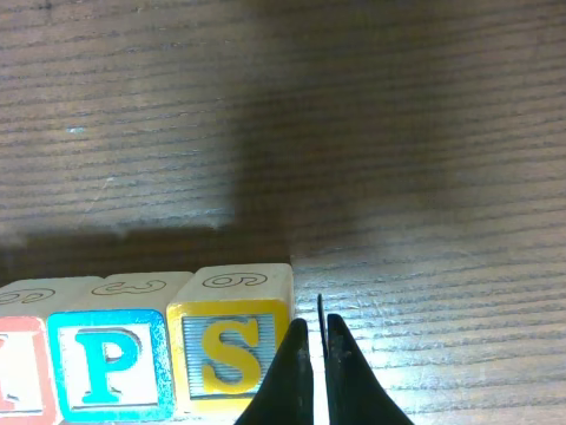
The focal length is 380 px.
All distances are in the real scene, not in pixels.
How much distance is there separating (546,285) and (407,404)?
0.200 feet

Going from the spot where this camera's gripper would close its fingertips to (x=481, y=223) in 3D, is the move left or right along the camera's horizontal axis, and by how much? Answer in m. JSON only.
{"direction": "right", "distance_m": 0.057}

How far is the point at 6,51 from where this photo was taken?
11.8 centimetres

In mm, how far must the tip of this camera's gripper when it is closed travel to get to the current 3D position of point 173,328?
33

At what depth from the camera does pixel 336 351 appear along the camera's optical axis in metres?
0.074

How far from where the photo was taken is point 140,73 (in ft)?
0.382

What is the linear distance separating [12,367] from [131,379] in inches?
1.17

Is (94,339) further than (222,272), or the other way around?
(222,272)

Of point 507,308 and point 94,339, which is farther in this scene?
point 507,308

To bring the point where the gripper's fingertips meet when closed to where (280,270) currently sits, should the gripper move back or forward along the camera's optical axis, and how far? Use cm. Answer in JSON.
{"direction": "forward", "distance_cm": 2.1}

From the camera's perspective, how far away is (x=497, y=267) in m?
0.119

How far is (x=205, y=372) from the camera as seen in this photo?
97 mm

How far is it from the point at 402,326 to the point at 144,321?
0.079m

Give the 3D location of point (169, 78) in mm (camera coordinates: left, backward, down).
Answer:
(34, -116, -40)

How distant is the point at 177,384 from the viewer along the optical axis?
3.84 inches

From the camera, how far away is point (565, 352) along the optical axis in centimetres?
12.2

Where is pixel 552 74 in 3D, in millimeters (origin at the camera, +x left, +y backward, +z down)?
(-81, -110, -41)

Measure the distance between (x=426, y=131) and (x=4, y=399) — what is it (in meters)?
0.135

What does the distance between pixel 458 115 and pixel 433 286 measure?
5.4 centimetres

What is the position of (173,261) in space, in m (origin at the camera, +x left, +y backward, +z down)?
(0.035, -0.125, 0.016)

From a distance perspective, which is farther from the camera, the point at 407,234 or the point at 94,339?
the point at 407,234

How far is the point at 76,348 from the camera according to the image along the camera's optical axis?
9.7 centimetres

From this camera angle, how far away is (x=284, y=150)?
117 millimetres

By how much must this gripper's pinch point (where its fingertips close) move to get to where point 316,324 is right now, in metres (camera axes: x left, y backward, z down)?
(-0.005, -0.030, 0.002)

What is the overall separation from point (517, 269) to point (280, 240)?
0.254 ft
